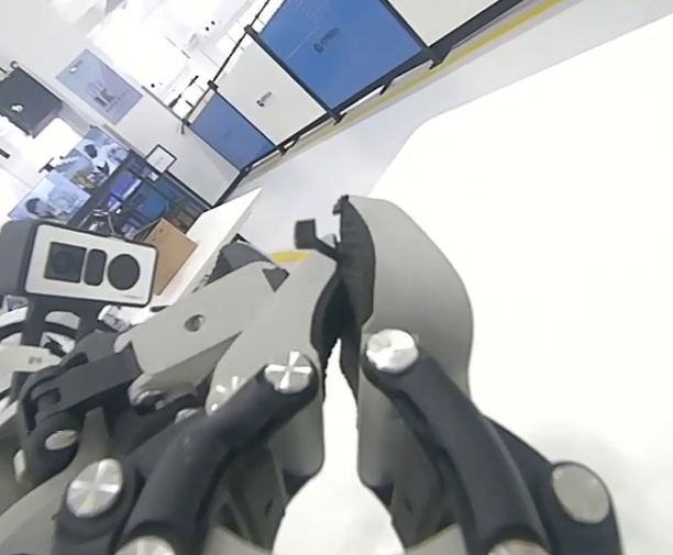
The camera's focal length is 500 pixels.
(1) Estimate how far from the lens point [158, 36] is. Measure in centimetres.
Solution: 555.9 cm or so.
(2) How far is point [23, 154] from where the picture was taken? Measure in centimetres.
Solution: Point [23, 154] sits about 468.2 cm away.
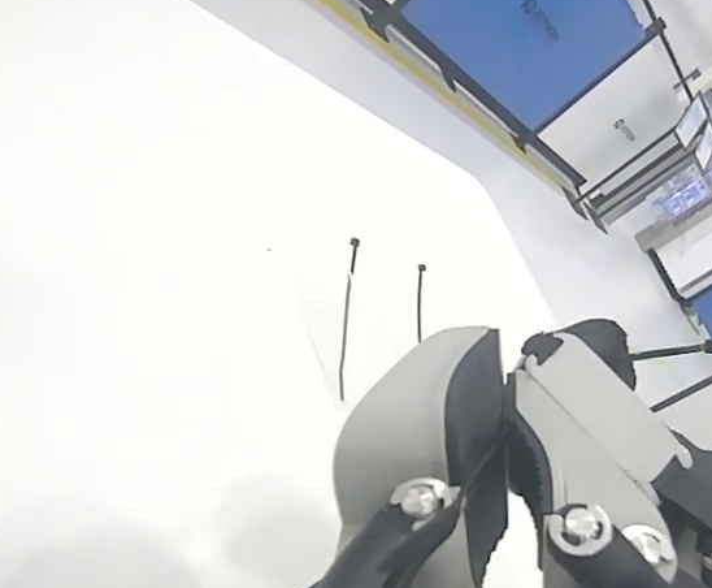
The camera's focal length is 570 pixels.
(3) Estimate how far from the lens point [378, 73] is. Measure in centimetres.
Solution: 234.0 cm or so.
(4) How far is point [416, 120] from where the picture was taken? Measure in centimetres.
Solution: Point [416, 120] sits about 237.0 cm away.
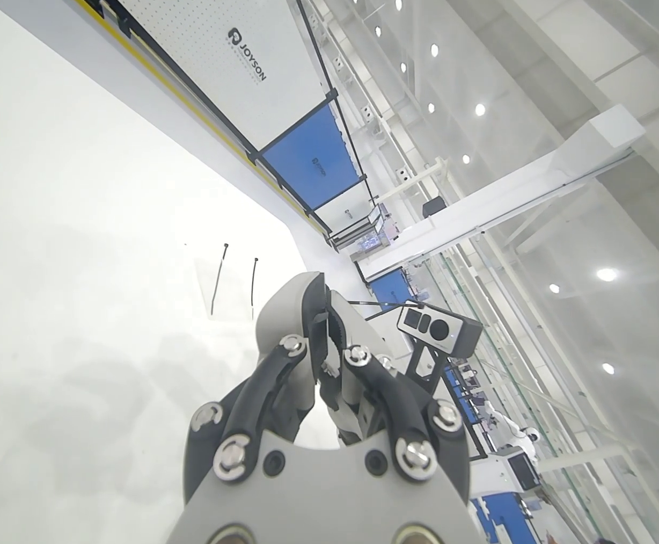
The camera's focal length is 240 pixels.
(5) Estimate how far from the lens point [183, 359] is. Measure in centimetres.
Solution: 24.2 cm or so.
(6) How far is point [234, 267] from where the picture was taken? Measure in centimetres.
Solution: Point [234, 267] sits about 39.2 cm away.
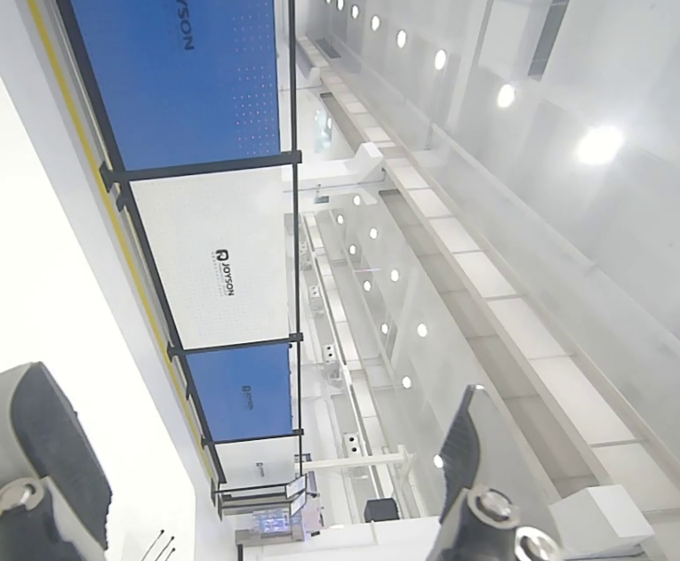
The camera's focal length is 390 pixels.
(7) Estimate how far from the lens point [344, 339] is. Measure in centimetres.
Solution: 547.0 cm or so.
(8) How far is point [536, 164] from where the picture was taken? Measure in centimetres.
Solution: Point [536, 164] sits about 381.1 cm away.
